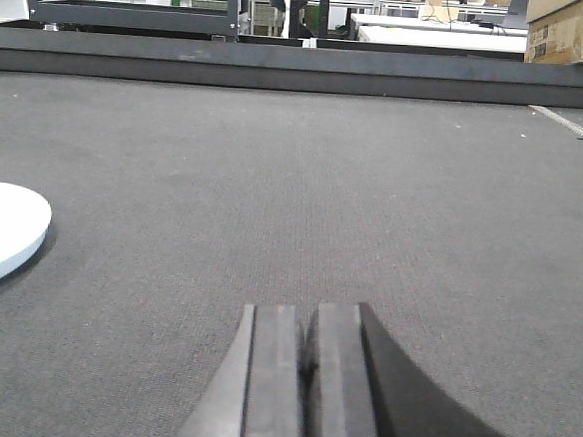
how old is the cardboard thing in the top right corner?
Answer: can't tell from the photo
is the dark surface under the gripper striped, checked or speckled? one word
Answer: Speckled
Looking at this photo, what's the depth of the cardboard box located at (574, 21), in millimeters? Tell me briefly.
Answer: Looks like 892 millimetres.
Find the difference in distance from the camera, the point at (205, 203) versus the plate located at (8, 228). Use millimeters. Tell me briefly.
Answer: About 85 millimetres.
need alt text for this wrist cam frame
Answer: A gripper over a dark grey surface, with part of a round white object at the left edge and cardboard at the top right.
